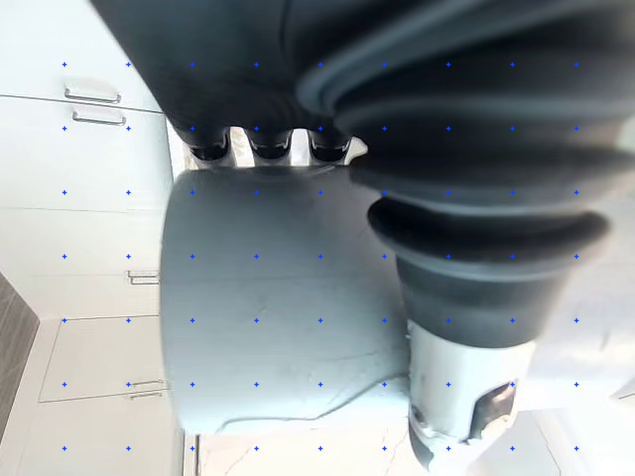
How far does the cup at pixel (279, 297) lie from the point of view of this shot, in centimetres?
7.8 centimeters.
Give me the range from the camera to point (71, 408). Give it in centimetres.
122.6 centimeters.
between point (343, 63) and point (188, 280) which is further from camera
Point (188, 280).
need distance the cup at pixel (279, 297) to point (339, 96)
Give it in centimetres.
4.9 centimeters.
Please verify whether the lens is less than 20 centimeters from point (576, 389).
Yes.
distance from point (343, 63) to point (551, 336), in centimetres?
8.9 centimeters.
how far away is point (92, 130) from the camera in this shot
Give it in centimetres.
86.1 centimeters.
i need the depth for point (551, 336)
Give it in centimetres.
8.5 centimeters.
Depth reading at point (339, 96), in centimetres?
6.0 centimeters.
